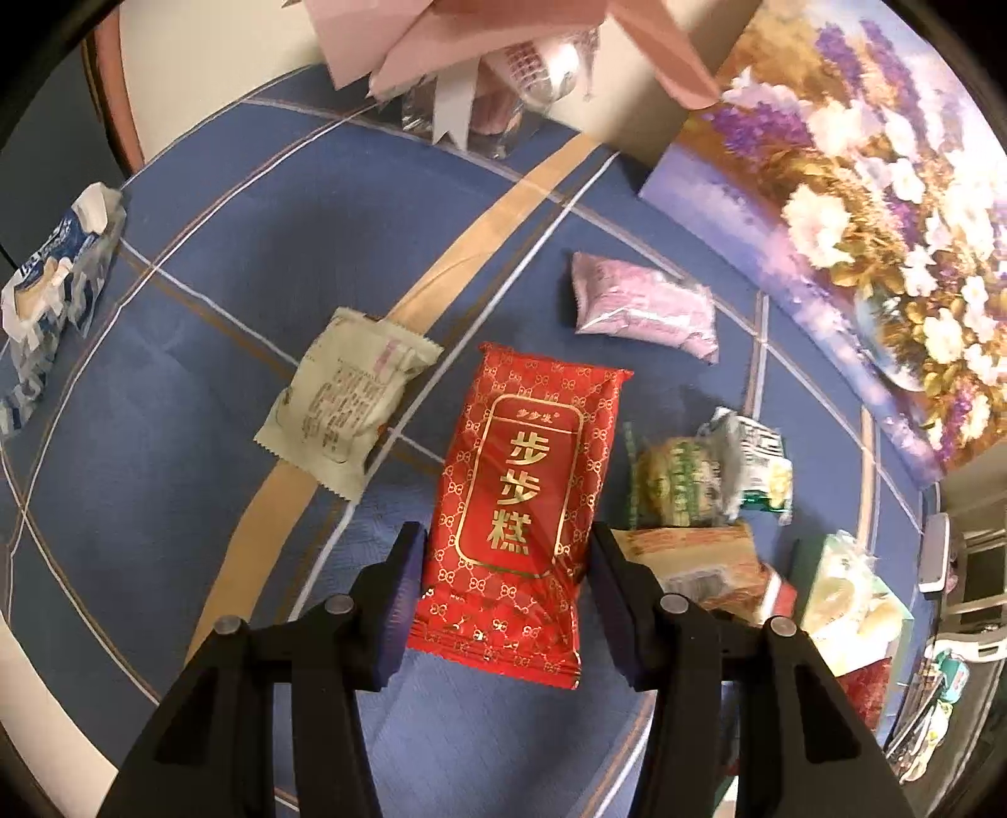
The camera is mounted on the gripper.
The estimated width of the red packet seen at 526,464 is 4.7 centimeters.
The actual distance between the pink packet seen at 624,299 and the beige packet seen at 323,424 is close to 17.3 centimeters.
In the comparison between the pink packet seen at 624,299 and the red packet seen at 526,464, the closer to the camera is the red packet.
